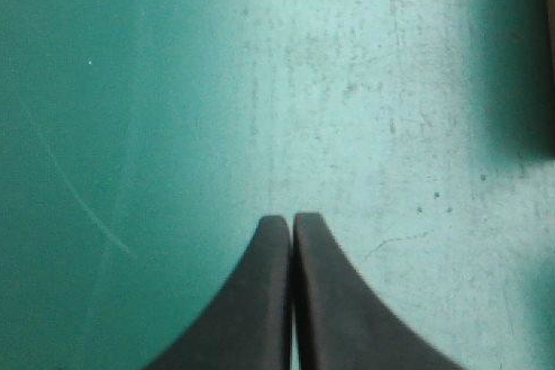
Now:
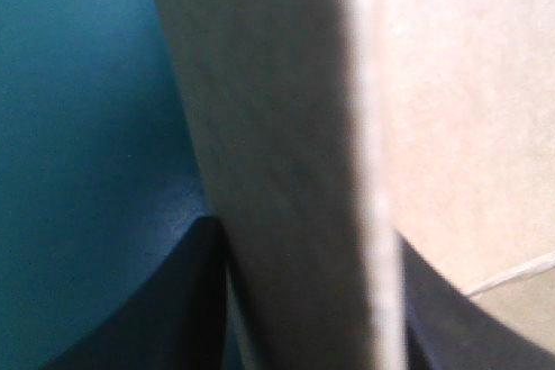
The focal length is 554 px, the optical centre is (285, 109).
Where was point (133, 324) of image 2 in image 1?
on the gripper
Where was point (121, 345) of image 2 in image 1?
on the gripper
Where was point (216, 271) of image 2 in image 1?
on the gripper
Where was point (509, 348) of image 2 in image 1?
on the gripper
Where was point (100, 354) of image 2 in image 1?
on the gripper
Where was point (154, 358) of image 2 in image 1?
on the gripper
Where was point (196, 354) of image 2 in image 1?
on the gripper
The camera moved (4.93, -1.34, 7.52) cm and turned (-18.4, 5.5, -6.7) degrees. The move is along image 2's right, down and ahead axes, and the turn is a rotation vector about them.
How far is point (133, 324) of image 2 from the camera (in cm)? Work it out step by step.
Match in image 1: it moves with the camera, so can't triangulate
Depth ≈ 7.8 cm
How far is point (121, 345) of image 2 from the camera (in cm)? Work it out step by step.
Match in image 1: it moves with the camera, so can't triangulate
Depth ≈ 7.2 cm
